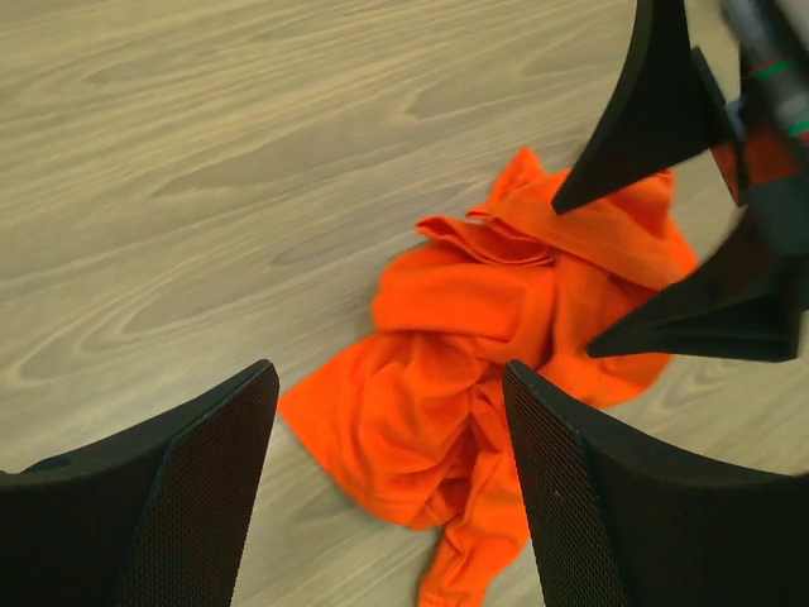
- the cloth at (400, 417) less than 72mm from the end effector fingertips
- no
